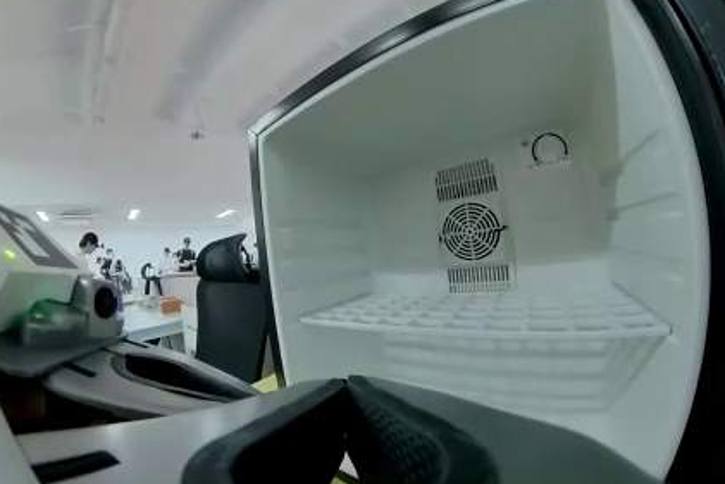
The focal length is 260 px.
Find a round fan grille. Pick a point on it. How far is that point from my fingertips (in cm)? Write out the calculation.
Where the fingertips would meet: pixel (335, 369), depth ~ 10.7 cm
Round fan grille: pixel (474, 229), depth ~ 34.3 cm
Ahead = object depth - fingertip depth = 34.3 - 10.7 = 23.6 cm
Right of the fingertips ~ 18.0 cm
Down from the fingertips ~ -7.8 cm
Straight-line distance = sqrt(ahead**2 + right**2 + down**2) = sqrt(23.6**2 + 18.0**2 + (-7.8)**2) = 30.7 cm
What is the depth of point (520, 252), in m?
0.307
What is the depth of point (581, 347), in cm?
25.7
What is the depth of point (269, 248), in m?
0.300
